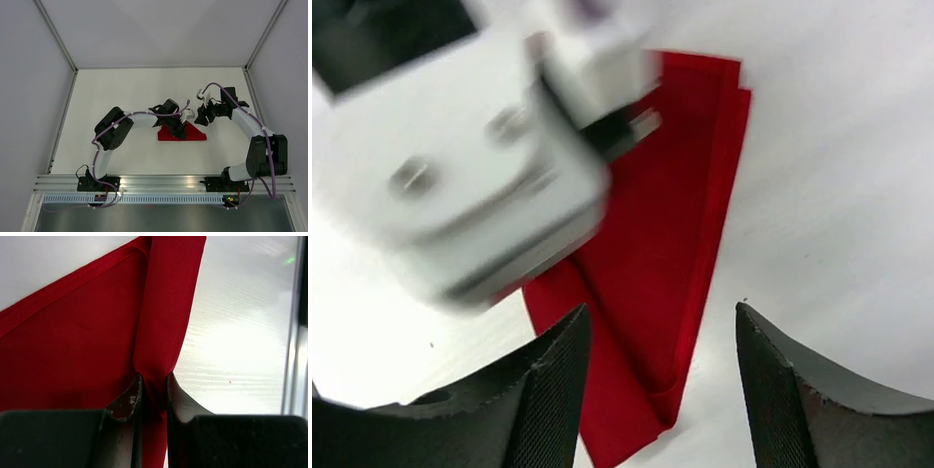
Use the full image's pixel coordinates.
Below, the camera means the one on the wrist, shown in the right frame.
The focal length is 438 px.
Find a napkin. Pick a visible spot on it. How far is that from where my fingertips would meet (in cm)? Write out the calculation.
Where the fingertips would meet: at (660, 320), depth ~ 14.9 cm
Napkin: at (669, 214), depth ~ 25.1 cm
Ahead = object depth - fingertip depth = 25.1 - 14.9 = 10.2 cm
Right of the fingertips ~ 0.3 cm
Down from the fingertips ~ -4.6 cm
Total distance = sqrt(ahead**2 + right**2 + down**2) = sqrt(10.2**2 + 0.3**2 + (-4.6)**2) = 11.2 cm
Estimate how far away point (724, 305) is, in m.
0.245
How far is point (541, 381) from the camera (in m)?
0.092
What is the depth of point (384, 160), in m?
0.081
